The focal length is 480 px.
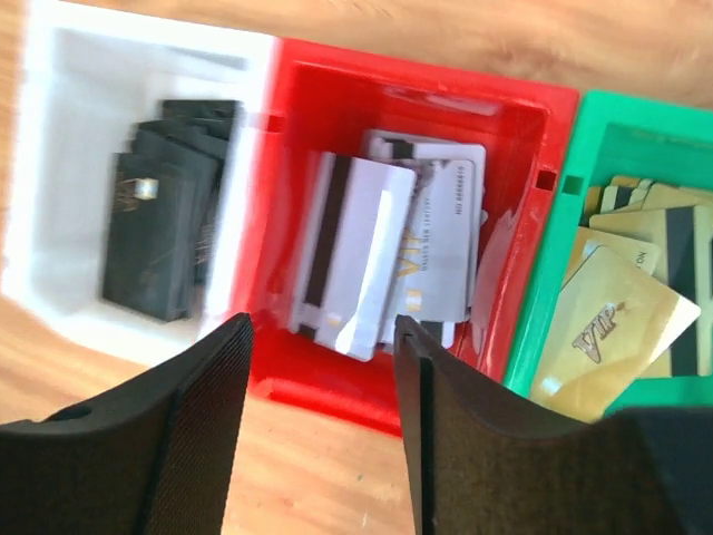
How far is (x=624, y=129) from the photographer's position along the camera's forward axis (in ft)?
0.588

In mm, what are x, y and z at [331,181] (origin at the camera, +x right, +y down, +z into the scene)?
(-14, -47, 260)

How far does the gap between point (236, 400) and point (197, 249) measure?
169 millimetres

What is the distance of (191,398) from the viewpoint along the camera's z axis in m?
0.087

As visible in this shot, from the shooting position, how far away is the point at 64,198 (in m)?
0.244

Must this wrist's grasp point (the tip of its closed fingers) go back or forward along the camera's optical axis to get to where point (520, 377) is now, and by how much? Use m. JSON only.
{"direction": "forward", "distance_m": 0.044}

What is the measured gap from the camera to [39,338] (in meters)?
0.327

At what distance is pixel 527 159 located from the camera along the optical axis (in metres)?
0.199

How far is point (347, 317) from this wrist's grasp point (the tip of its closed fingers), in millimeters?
117

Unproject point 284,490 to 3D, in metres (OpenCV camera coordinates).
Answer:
(-0.047, 0.145, 0.309)

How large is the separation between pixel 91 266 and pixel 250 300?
0.129 meters

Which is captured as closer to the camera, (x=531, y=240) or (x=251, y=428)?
(x=531, y=240)

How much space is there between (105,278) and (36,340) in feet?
0.309

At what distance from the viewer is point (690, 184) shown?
239mm

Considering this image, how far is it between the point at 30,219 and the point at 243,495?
0.212 m

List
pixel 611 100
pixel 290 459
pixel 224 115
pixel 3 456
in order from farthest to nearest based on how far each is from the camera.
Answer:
pixel 290 459 → pixel 224 115 → pixel 611 100 → pixel 3 456

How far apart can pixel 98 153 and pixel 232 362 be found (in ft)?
0.659

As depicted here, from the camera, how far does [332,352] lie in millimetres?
274

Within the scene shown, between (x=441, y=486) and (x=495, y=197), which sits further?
(x=495, y=197)

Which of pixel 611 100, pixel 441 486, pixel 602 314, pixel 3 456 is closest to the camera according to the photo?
pixel 3 456

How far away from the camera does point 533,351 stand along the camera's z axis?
191 millimetres

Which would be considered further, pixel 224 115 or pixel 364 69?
pixel 224 115

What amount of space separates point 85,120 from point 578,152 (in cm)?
23.7

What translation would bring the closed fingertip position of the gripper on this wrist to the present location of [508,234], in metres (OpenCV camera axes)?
(0.073, -0.032, 0.051)

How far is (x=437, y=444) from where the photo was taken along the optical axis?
84mm

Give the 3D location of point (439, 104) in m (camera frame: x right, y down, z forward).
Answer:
(0.037, -0.073, 0.214)

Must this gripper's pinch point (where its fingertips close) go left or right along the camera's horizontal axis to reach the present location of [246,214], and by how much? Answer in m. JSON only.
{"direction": "left", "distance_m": 0.037}
